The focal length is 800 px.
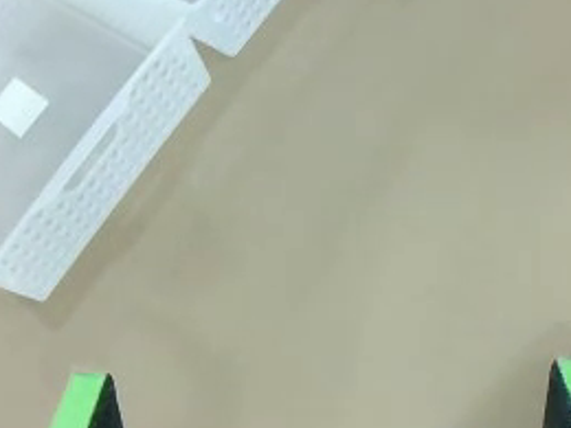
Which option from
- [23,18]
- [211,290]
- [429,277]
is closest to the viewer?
[429,277]

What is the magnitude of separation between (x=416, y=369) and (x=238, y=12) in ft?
0.85

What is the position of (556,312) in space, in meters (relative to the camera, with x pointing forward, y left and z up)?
(0.417, -0.147, -0.055)

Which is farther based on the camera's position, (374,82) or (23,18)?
(23,18)

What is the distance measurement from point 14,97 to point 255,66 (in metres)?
0.20

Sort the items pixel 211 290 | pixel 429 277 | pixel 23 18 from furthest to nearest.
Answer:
pixel 23 18
pixel 211 290
pixel 429 277

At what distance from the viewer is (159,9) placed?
0.51m

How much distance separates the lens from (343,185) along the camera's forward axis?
48.7 cm

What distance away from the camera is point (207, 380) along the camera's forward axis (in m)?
0.47

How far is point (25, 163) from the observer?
0.57 metres

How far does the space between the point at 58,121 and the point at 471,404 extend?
359 mm

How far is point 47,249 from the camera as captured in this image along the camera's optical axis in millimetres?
494

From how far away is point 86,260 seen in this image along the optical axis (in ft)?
1.73

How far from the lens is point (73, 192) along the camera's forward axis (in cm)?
48.3

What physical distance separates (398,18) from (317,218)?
0.15m

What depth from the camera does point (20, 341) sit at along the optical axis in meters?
0.52

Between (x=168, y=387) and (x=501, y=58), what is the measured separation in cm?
29.0

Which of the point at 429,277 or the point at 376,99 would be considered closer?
the point at 429,277

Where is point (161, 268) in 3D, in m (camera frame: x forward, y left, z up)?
(0.506, 0.079, -0.035)

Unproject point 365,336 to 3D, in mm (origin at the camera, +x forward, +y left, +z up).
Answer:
(447, -45, -70)

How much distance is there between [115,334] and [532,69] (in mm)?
311

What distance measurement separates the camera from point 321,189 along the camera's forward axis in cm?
49.1
